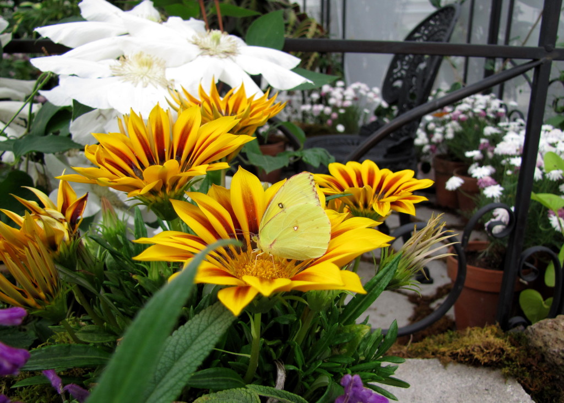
Q: distance between the terracotta flower pot located at (477, 291) and the black wrought iron chair located at (401, 95)? 24.2 inches
Work out how far the point at (99, 30) is from the camera's viewpoint. 21.1 inches
Farther one, the point at (261, 29) or the terracotta flower pot located at (477, 291)? the terracotta flower pot located at (477, 291)
